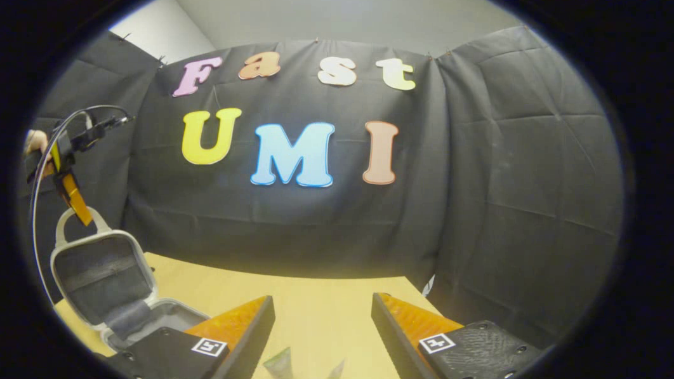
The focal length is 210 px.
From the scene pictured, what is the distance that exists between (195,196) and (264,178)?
1.201ft

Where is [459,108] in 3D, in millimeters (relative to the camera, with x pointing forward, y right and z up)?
(851, 648, 497)

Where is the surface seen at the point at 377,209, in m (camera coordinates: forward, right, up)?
(0.880, 0.181, -0.096)

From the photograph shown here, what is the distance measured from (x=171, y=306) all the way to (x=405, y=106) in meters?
1.267

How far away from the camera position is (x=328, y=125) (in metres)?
0.875

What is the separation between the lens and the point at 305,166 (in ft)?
2.810

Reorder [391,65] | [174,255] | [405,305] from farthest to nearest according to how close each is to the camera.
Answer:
[391,65] > [174,255] > [405,305]

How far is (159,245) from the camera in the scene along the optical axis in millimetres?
726

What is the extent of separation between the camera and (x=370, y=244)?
34.23 inches

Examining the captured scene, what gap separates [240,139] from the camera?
2.750 feet

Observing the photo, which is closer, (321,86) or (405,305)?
(405,305)

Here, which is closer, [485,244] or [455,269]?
[485,244]

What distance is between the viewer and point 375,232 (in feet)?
2.866

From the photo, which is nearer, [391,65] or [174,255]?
[174,255]

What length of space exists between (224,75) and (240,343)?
1.274 m

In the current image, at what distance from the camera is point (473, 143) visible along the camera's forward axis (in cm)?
78.4

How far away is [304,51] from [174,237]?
1328 millimetres

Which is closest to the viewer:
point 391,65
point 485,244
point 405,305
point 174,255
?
point 405,305

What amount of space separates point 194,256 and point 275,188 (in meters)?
0.573

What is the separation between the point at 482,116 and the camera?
72.5cm

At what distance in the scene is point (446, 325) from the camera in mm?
76

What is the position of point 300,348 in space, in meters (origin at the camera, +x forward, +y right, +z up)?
(0.331, -0.078, -0.419)
